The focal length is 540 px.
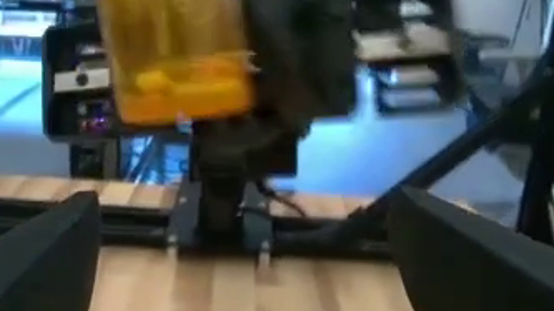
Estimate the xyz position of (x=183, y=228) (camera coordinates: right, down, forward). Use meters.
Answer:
(-0.116, 0.090, 0.660)

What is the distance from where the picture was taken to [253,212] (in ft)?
2.294

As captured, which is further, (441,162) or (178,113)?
(441,162)

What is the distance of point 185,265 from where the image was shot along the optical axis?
0.625 meters

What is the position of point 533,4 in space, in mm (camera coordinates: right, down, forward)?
(2044, -1235, 4629)

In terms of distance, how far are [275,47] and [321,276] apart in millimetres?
494

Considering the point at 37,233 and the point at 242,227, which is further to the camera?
the point at 242,227

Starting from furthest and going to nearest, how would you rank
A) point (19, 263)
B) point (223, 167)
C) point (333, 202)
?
point (333, 202)
point (223, 167)
point (19, 263)

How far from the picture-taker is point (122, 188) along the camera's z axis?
0.792m

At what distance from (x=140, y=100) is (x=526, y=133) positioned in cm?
60.2

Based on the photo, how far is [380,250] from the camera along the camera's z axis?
0.679 meters

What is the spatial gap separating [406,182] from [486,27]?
176.41 inches

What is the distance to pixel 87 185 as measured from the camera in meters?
0.802

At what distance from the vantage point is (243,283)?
606 mm

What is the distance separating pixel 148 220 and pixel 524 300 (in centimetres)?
64.9

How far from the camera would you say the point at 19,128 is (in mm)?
3282

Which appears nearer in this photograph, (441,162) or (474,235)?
(474,235)

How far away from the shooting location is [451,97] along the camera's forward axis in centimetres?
23.5

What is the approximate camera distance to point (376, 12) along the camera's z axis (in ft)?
0.802

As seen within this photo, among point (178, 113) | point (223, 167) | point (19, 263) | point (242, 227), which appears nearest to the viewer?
point (19, 263)

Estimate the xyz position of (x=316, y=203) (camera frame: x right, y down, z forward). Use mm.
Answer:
(54, 69, 810)
